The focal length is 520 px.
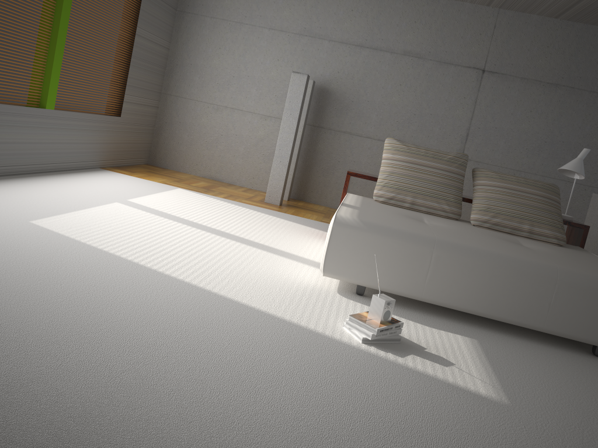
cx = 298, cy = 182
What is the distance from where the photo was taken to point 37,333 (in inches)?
81.0

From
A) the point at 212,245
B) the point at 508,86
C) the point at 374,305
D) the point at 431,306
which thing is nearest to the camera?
the point at 374,305

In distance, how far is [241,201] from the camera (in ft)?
20.6

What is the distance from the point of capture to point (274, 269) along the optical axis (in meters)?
3.67

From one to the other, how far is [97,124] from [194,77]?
1889 mm

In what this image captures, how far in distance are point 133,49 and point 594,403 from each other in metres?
6.06

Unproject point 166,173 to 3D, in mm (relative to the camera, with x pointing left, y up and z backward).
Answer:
(1863, 129, -7240)

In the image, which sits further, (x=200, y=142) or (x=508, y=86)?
(x=200, y=142)

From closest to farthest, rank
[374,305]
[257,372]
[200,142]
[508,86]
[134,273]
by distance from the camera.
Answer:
[257,372] < [374,305] < [134,273] < [508,86] < [200,142]

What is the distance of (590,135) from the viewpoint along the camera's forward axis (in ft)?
22.5

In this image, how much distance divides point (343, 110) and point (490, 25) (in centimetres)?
226

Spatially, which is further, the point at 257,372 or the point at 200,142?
the point at 200,142

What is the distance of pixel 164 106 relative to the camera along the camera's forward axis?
7685mm

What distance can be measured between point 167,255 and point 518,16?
19.0 feet

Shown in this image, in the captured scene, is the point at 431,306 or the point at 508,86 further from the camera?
the point at 508,86

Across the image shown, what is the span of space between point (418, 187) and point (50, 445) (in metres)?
3.65

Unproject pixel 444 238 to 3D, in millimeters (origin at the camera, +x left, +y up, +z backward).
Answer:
(-954, -368, -3380)

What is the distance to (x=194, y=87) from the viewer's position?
759 cm

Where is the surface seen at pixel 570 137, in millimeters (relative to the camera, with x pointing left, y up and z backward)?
(-3624, 606, -6882)

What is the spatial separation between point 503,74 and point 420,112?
3.91 feet

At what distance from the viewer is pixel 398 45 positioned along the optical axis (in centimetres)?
712

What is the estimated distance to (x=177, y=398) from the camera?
1.82 m

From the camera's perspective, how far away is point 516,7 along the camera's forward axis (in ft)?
22.0
